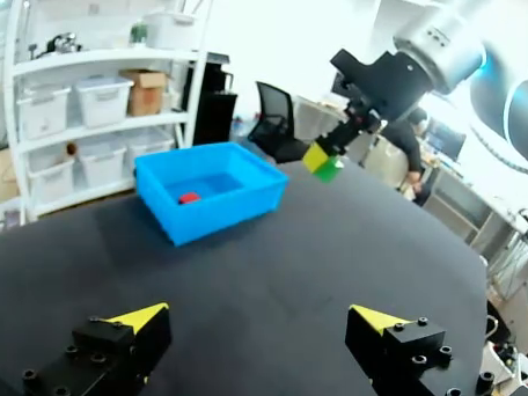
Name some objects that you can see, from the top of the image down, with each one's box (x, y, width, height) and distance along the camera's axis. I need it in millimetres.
clear plastic storage box: [144, 12, 54, 38], 968 mm
cardboard box: [119, 69, 48, 48], 1154 mm
clear plastic storage box: [75, 76, 58, 51], 952 mm
black office chair: [248, 82, 61, 81], 1752 mm
white metal shelf: [17, 112, 172, 41], 945 mm
computer monitor: [425, 119, 42, 42], 2088 mm
clear plastic storage box: [124, 127, 51, 46], 1402 mm
clear plastic storage box: [78, 134, 48, 54], 1174 mm
blue plastic bin: [135, 142, 153, 103], 396 mm
white metal shelf: [32, 164, 103, 53], 1186 mm

